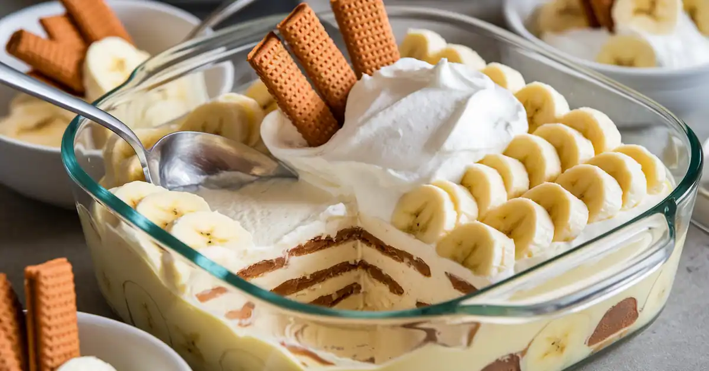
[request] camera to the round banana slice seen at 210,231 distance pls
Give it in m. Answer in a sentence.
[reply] Seen from the camera, the round banana slice seen at 210,231 lies at a depth of 0.524 meters.
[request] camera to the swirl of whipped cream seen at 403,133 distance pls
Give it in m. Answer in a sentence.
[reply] Seen from the camera, the swirl of whipped cream seen at 403,133 lies at a depth of 0.560 meters.
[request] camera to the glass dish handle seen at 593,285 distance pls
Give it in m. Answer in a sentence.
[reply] Seen from the camera, the glass dish handle seen at 593,285 lies at a depth of 0.475 meters.
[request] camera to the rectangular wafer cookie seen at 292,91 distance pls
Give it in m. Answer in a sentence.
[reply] Seen from the camera, the rectangular wafer cookie seen at 292,91 lies at a depth of 0.567 meters.
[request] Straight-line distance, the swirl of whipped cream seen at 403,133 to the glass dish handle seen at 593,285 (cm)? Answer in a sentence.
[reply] Between the swirl of whipped cream seen at 403,133 and the glass dish handle seen at 593,285, the distance is 12.9 centimeters.
